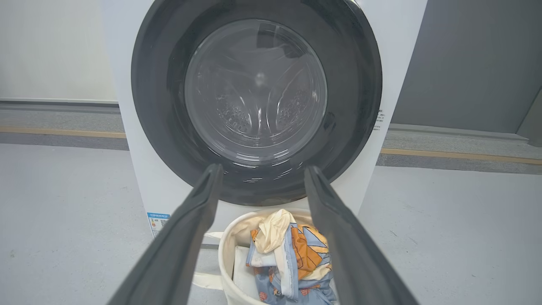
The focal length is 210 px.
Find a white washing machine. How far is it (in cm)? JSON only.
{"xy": [258, 81], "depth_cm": 47.5}
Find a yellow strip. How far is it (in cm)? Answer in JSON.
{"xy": [53, 132], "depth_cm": 127.9}
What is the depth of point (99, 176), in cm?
106.0
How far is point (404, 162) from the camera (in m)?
1.357
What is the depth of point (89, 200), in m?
0.890
